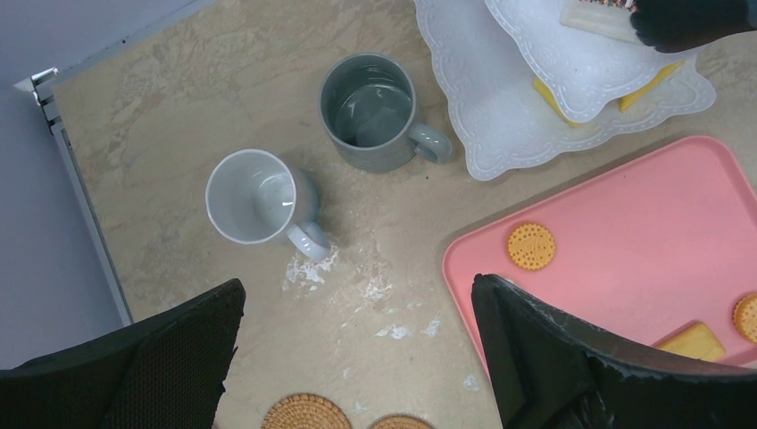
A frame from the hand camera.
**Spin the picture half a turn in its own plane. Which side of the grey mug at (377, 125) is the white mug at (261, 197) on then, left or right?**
right

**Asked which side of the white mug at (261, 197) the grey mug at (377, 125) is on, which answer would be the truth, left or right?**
right

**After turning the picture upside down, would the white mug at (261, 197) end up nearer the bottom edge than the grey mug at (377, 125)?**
no

